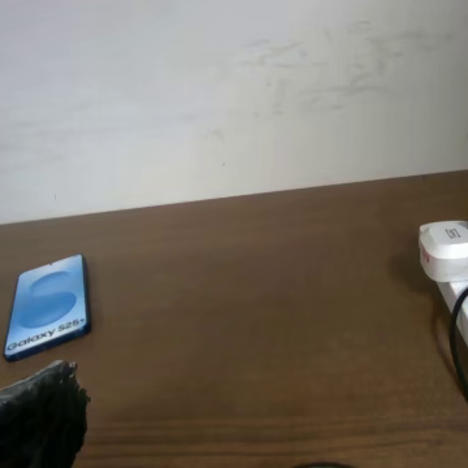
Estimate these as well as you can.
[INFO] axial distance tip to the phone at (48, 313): 26.9cm
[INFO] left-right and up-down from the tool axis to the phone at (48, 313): left: 23.3cm / down: 17.3cm
